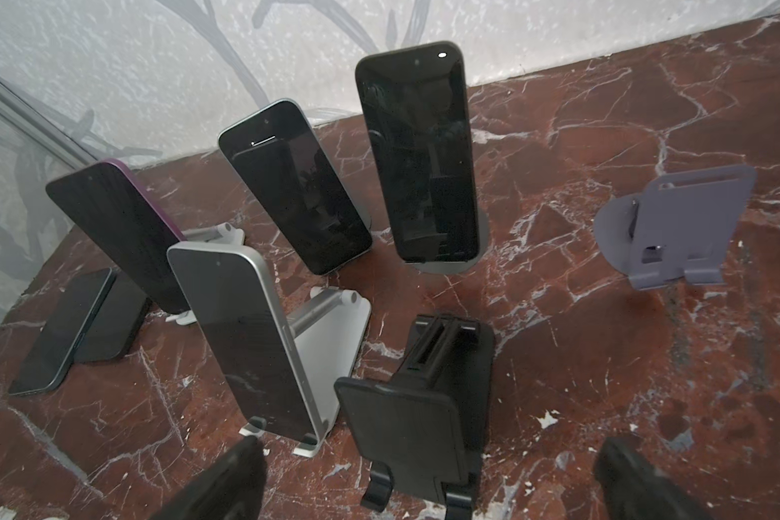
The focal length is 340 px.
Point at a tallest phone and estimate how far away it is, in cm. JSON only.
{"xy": [411, 81], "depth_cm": 21.2}
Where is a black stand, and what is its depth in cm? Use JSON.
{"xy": [417, 418], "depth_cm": 16.3}
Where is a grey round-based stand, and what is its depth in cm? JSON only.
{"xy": [437, 271], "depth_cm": 31.6}
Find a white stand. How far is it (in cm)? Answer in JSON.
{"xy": [225, 233], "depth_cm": 40.5}
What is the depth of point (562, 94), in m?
0.399
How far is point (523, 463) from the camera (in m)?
0.220
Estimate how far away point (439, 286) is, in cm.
30.7
